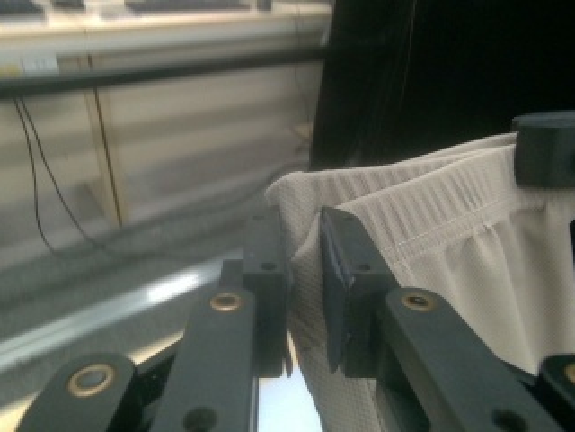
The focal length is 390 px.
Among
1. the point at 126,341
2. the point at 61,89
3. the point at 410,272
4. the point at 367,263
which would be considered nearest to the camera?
the point at 367,263

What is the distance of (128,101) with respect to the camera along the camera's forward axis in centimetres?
128.8

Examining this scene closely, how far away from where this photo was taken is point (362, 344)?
8.0 cm

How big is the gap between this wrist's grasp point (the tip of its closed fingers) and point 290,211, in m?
0.009

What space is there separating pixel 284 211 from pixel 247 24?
141.5 centimetres

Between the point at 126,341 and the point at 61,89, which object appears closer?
the point at 61,89

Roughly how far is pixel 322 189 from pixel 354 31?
1.29 meters

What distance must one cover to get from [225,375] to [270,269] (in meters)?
0.03

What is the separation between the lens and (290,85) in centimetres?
168.5

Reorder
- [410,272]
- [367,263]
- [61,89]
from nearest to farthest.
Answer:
[367,263], [410,272], [61,89]

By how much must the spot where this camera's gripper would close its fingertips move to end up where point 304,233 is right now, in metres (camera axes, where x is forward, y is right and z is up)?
(0.000, 0.003, 0.003)

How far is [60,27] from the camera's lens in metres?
1.04

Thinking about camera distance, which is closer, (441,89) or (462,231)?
(462,231)

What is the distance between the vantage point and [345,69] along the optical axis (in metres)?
1.35

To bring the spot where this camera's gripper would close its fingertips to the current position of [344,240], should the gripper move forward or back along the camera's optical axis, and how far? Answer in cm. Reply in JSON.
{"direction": "back", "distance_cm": 2.3}

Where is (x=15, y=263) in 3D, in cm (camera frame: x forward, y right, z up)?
(132.4, -97.1, -17.0)

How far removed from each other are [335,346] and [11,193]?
1435 mm

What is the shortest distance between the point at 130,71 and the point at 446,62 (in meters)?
0.90

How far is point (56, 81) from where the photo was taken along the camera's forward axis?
80.1cm

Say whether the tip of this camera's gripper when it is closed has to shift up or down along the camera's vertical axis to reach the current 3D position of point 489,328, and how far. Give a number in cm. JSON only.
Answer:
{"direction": "down", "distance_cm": 3.3}

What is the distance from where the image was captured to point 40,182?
1.24 metres

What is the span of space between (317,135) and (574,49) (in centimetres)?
83.1

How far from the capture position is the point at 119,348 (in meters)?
1.13

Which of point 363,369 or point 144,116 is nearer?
point 363,369

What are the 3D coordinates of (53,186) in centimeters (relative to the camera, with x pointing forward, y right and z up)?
(127.0, -79.6, 10.1)

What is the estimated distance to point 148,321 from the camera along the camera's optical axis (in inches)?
47.79

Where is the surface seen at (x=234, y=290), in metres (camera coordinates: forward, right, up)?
(0.075, -0.010, -0.014)
